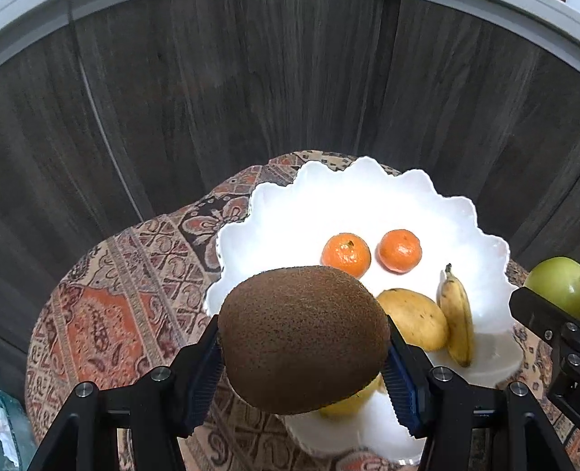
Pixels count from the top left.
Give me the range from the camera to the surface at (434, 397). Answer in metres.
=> 0.062
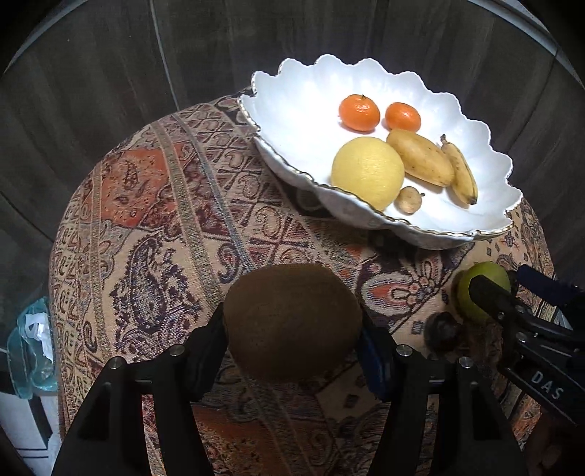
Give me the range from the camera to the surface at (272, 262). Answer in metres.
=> 0.160
